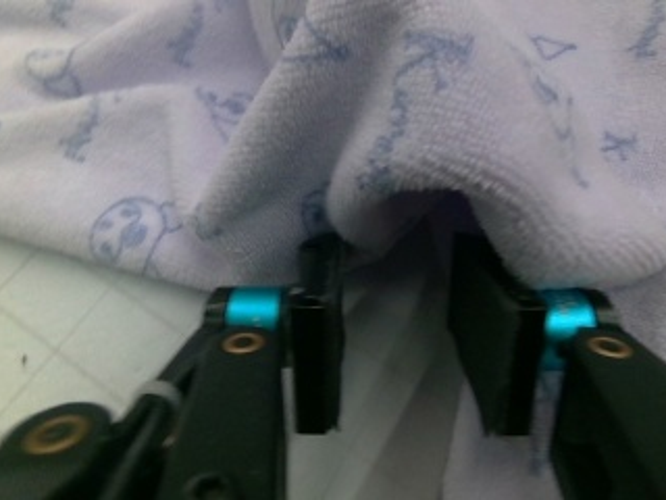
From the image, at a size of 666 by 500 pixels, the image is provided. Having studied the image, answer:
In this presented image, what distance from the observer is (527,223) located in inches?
2.99

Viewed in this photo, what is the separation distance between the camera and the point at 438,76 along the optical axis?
0.074 metres

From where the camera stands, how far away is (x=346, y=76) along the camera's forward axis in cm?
7.8

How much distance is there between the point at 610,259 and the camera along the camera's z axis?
0.077 meters

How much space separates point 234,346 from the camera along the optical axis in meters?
0.072

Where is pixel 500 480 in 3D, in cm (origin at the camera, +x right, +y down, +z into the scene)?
(3.0, 4.1, 7.9)

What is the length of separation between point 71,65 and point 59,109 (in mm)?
20

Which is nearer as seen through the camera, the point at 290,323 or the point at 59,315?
the point at 290,323

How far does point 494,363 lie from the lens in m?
0.076

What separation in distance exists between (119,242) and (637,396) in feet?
0.373

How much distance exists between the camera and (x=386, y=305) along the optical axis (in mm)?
108

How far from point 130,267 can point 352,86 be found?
74mm

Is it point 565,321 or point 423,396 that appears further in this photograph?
point 423,396

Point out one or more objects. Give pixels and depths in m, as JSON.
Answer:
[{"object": "towel", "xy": [496, 136], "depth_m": 0.074}]

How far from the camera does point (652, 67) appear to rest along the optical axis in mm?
136

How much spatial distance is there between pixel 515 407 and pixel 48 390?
102mm

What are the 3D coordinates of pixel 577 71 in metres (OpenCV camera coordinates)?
(0.076, -0.055, 0.136)

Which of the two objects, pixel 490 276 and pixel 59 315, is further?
pixel 59 315
